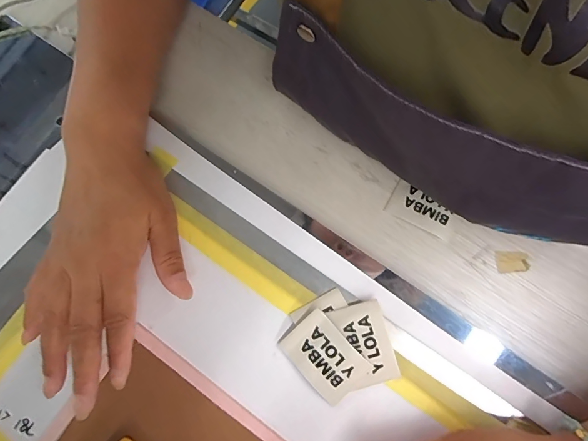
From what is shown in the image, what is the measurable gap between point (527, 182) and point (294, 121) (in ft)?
0.638

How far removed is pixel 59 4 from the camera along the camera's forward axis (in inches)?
14.31

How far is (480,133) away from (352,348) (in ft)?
0.535

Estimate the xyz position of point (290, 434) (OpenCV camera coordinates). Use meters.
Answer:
(-0.002, 0.147, 0.257)

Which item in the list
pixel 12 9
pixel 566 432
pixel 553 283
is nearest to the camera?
pixel 566 432

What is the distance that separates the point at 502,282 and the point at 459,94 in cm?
16.9

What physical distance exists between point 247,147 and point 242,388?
0.193 m

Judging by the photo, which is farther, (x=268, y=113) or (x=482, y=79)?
(x=268, y=113)

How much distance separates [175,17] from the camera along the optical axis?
0.322m

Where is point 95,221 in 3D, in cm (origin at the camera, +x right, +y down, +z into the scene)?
(-13.3, 0.1, 24.9)

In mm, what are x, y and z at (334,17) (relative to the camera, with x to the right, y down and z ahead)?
(23, -113, 207)

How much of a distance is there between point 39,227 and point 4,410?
137 millimetres

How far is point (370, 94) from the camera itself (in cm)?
20.7

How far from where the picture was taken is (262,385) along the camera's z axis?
26.5 centimetres

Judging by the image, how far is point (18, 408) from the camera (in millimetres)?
274

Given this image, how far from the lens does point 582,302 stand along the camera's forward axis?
0.292 meters

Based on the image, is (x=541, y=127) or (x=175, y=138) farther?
(x=175, y=138)

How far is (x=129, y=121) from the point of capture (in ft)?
0.915

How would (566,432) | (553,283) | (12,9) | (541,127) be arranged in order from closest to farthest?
(541,127) < (566,432) < (553,283) < (12,9)

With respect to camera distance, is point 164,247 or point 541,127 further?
point 164,247

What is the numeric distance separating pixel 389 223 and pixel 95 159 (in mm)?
227

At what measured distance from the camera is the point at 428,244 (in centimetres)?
30.6

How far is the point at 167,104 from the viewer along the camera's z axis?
33.3cm
